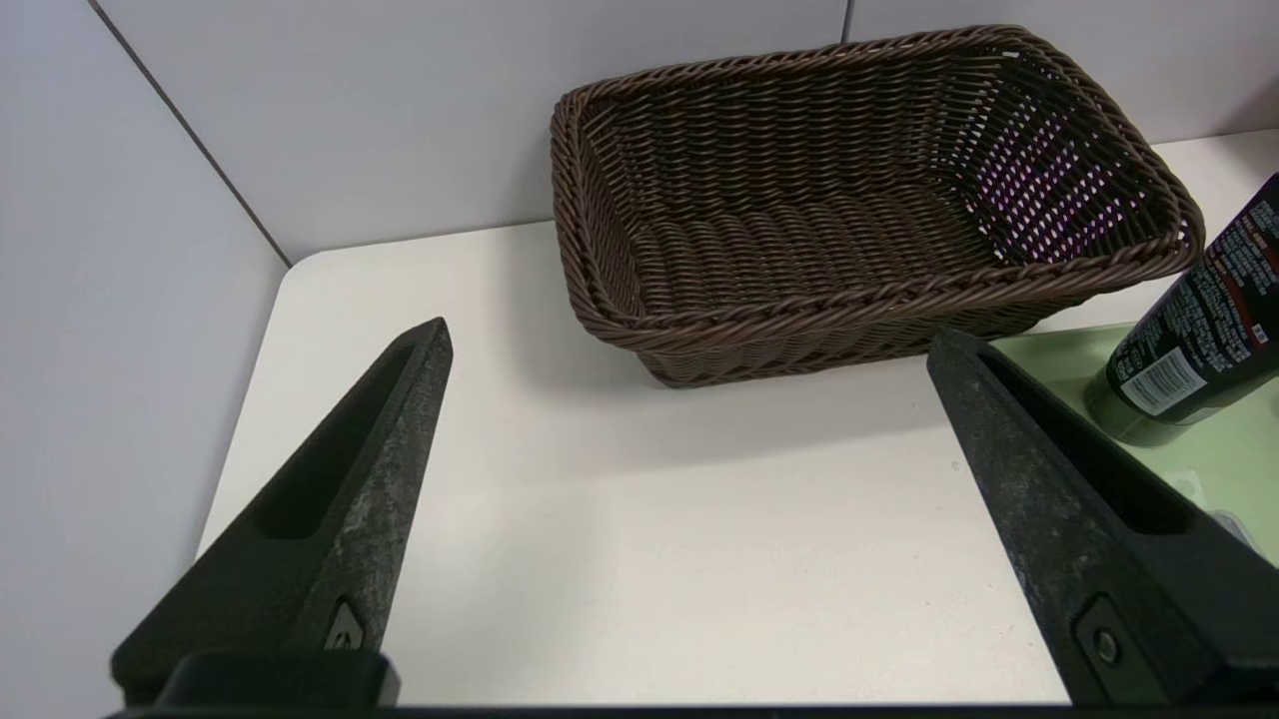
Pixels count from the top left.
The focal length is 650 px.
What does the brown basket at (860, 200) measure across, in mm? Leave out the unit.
191

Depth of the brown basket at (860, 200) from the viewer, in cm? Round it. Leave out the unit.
44

